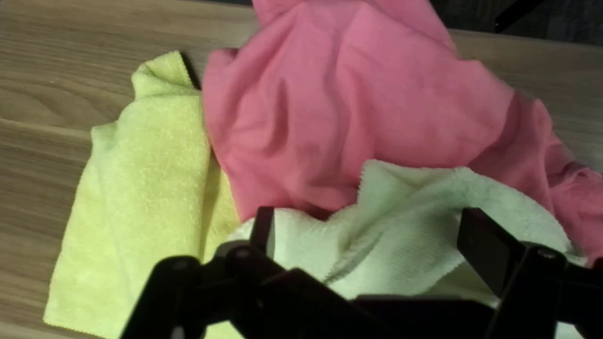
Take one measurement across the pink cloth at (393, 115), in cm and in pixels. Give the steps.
Physical size ≈ 21.8 cm
Endpoints: (203, 95), (553, 133)
Size in pixels = √((553 − 203)² + (133 − 95)²) = 352 px
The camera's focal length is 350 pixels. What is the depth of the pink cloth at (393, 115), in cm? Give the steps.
Depth = focal length × physical size ÷ size in pixels = 350 × 21.8 ÷ 352 = 21.7 cm
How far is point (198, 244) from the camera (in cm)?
23.1
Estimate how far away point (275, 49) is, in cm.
19.6
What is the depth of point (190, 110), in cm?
21.4
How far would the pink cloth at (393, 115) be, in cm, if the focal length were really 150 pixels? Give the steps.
Depth = focal length × physical size ÷ size in pixels = 150 × 21.8 ÷ 352 = 9.3 cm
